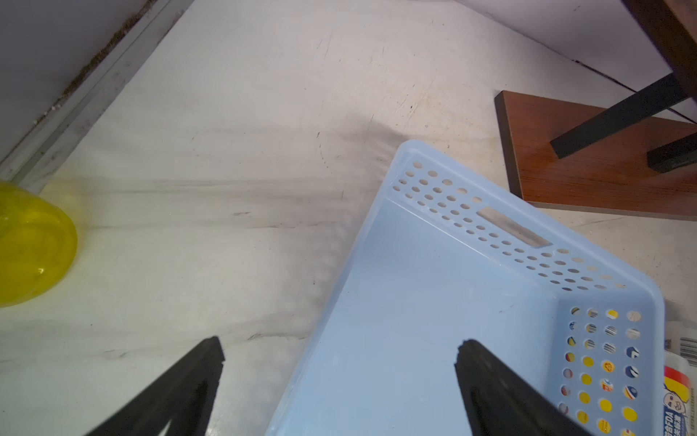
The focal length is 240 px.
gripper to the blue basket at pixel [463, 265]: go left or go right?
right
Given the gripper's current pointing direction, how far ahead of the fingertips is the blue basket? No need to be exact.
154 millimeters
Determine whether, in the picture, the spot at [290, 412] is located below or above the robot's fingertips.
below
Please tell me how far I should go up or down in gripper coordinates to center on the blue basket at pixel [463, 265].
81 millimeters down
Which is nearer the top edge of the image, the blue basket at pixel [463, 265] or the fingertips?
the blue basket at pixel [463, 265]
